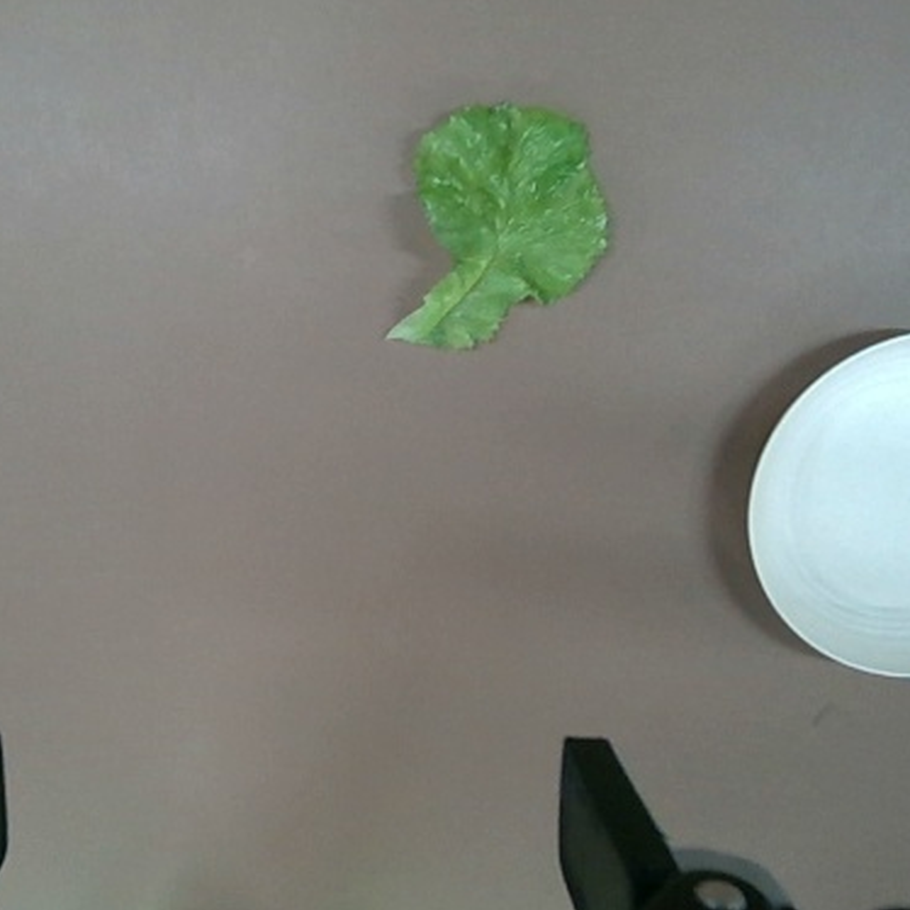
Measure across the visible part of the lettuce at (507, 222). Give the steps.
True span ≈ 14.2 cm
Opposite edges: (490, 335), (525, 107)
Span in the image = √((525 − 490)² + (335 − 107)²) = 231 px
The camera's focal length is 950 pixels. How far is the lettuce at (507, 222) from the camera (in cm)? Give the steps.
Depth = focal length × true span ÷ span in the image = 950 × 14.2 ÷ 231 = 58.4 cm
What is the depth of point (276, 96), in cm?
59.0
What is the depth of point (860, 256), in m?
0.589
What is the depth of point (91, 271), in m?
0.616
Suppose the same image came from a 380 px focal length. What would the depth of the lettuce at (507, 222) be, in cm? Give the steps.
Depth = focal length × true span ÷ span in the image = 380 × 14.2 ÷ 231 = 23.4 cm
